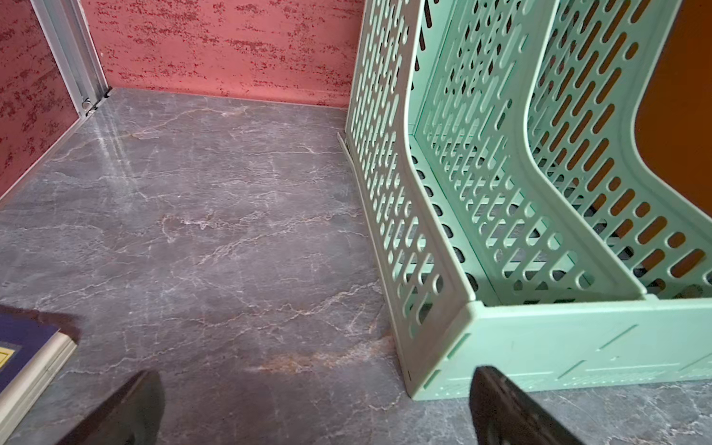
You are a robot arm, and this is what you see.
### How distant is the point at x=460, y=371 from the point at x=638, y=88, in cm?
The direct distance between the point at x=638, y=88 and the point at x=460, y=371 works out to 21 centimeters.

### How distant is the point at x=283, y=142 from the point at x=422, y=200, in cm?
The direct distance between the point at x=422, y=200 and the point at x=283, y=142 works out to 21 centimeters.

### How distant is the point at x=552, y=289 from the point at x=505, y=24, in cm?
The direct distance between the point at x=505, y=24 and the point at x=552, y=289 works out to 17 centimeters.

